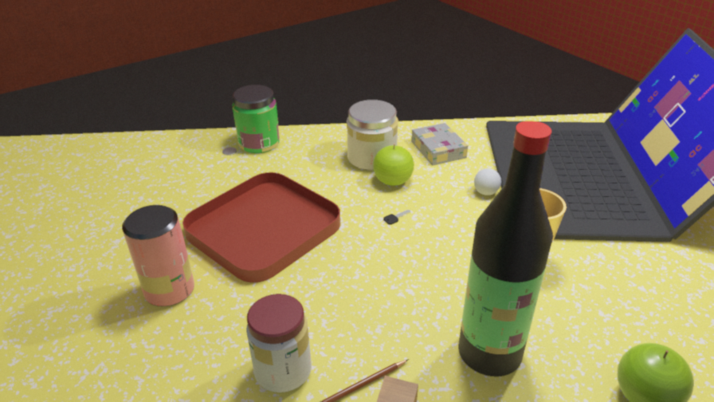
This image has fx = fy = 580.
More than 0.4 meters between the camera and pixel (214, 204)? Yes or no?
yes
More than 1.3 meters between the camera and pixel (656, 104)? Yes or no?
no
More than 1.8 meters between the camera and the ball at (487, 181)? Yes or no?
no
More than 0.7 meters between the camera and the jar at (370, 131)? Yes or no?
yes
More than 1.5 meters between the camera and pixel (136, 328)? Yes or no?
no
More than 2 meters between the camera and pixel (140, 173)? Yes or no?
no
Need to know the nearer one: pixel (355, 164) or pixel (152, 392).
pixel (152, 392)
